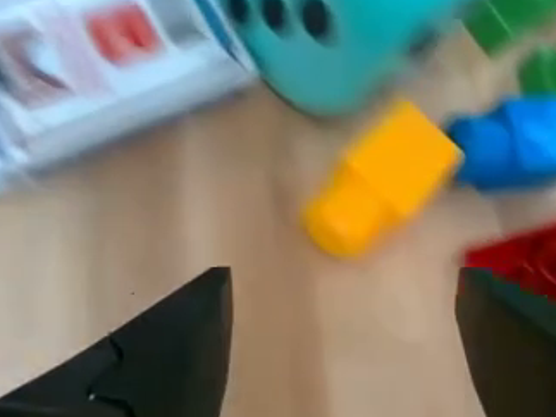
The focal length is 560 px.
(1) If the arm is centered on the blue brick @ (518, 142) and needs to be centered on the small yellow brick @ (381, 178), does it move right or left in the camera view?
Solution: Left.
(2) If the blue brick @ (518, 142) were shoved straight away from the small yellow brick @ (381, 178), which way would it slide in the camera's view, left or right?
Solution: Right.
